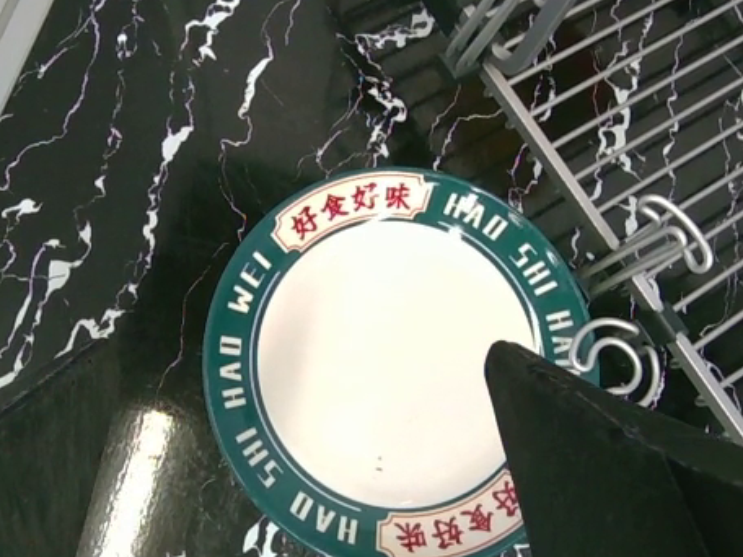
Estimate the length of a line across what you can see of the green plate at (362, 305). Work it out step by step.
True span: about 19.5 cm
Opposite edges: (327, 553), (441, 174)
Span in pixels = sqrt((441 - 327)^2 + (553 - 174)^2) = 396 px
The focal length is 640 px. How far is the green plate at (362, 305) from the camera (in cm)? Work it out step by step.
Depth = focal length * true span / span in pixels = 640 * 19.5 / 396 = 31.5 cm
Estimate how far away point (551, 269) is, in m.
0.34
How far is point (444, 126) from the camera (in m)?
0.43
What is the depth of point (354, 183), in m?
0.33
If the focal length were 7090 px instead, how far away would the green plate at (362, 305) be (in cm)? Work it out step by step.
Depth = focal length * true span / span in pixels = 7090 * 19.5 / 396 = 349.1 cm
